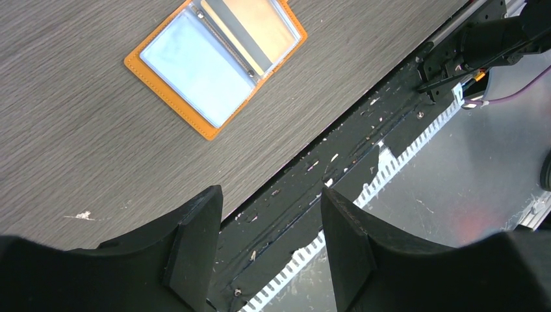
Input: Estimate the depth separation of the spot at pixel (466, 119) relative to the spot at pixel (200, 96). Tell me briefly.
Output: Around 20.3 cm deeper.
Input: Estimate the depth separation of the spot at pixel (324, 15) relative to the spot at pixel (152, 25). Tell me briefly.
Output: Around 7.1 cm deeper.
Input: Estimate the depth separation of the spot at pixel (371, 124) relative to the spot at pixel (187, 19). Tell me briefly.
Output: Around 13.3 cm deeper.
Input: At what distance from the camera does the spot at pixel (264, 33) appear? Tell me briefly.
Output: Around 27.9 cm.
